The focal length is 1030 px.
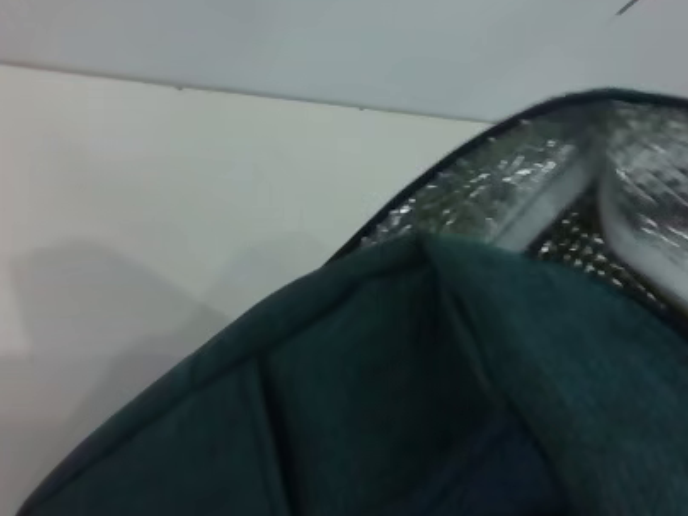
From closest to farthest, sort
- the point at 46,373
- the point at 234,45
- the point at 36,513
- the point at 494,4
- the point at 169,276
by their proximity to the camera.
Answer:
the point at 36,513
the point at 46,373
the point at 169,276
the point at 234,45
the point at 494,4

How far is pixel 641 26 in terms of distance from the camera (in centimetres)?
63.7

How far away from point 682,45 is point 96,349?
0.503m

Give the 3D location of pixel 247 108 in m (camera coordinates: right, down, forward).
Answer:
(-0.045, -0.070, 0.484)

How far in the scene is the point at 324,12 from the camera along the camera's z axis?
18.05 inches

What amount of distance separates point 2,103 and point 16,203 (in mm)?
46

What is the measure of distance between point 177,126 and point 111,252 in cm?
8.9

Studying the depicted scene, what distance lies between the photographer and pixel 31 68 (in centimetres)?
39.7

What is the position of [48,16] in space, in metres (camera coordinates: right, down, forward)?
(-0.107, -0.088, 0.375)

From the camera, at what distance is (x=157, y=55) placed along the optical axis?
0.428 m

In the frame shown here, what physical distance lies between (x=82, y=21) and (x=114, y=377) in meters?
0.138

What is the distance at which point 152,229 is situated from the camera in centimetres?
39.3

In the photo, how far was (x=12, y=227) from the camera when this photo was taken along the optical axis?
347 mm

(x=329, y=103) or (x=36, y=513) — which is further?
(x=329, y=103)

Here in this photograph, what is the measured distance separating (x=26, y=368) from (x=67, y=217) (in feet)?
0.222

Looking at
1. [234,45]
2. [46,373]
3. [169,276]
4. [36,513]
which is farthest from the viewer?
[234,45]

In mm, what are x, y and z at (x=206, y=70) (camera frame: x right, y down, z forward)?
(-60, -83, 455)

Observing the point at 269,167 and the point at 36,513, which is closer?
the point at 36,513

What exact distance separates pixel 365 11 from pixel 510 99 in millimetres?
196

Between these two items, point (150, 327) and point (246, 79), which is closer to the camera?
point (150, 327)

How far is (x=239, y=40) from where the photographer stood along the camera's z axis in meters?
0.446

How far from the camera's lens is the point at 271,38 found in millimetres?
457

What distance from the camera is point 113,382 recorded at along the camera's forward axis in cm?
33.9
